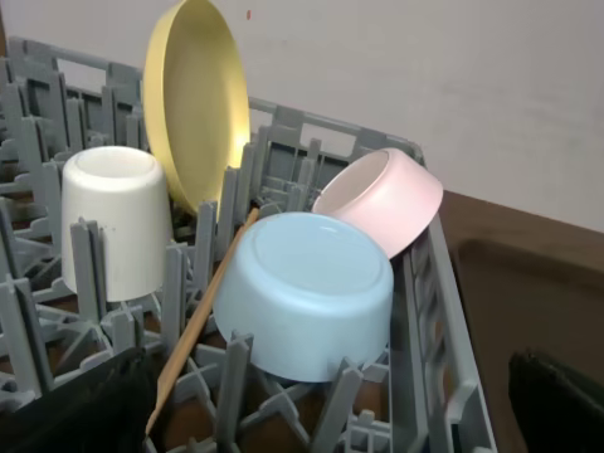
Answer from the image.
Q: Checking: how far is the surface at [487, 258] from my camera right now in inches?
A: 18.1
Q: Range to the surface at [120, 67] in inches?
A: 18.0
Q: In terms of distance to the camera, which is greater: the surface at [505, 398] or the surface at [548, 228]?
A: surface at [548, 228]
Q: Camera-to-surface at [134, 264] range in inches?
A: 11.1
